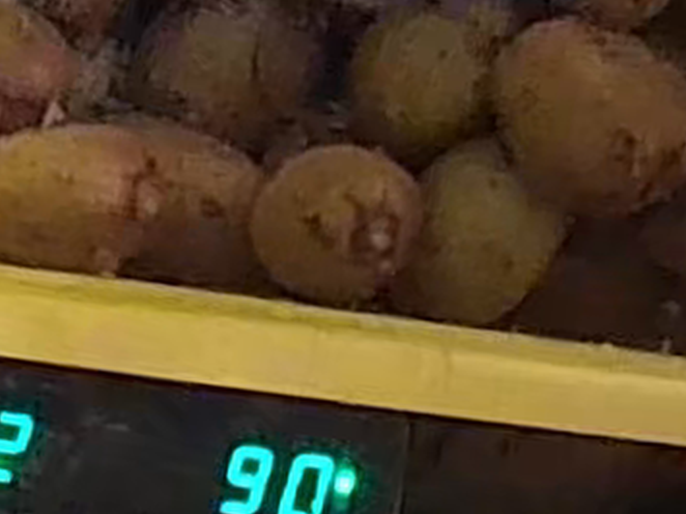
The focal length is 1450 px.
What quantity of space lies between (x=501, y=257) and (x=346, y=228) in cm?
5.3

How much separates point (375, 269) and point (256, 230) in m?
0.051

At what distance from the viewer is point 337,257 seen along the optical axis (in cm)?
42.8

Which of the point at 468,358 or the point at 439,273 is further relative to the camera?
the point at 439,273

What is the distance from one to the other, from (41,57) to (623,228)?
7.78 inches

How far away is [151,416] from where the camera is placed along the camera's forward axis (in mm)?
576

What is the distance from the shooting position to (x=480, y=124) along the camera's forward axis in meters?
0.463

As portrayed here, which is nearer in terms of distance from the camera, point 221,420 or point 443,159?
point 443,159

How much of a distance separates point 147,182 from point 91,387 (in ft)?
0.539

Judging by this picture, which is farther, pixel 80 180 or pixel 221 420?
pixel 221 420

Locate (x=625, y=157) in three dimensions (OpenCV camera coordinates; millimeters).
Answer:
(81, -28, 420)

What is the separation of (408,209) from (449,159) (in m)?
0.041

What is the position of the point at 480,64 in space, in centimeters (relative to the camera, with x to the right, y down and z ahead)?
(4.3, -6.0, 46.1)

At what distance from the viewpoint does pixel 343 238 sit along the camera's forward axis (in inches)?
16.76

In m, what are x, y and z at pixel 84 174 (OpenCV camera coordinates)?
(-0.075, -0.024, 0.417)

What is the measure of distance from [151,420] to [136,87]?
14.5 centimetres

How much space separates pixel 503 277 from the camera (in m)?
0.448

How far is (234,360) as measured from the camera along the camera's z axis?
0.979ft

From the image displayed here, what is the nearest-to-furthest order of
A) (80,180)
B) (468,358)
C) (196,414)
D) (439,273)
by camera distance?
1. (468,358)
2. (80,180)
3. (439,273)
4. (196,414)

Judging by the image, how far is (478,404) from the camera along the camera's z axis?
11.59 inches

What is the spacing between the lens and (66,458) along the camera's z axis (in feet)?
1.890

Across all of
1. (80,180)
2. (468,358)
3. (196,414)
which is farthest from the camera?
(196,414)

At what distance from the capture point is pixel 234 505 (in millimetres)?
573
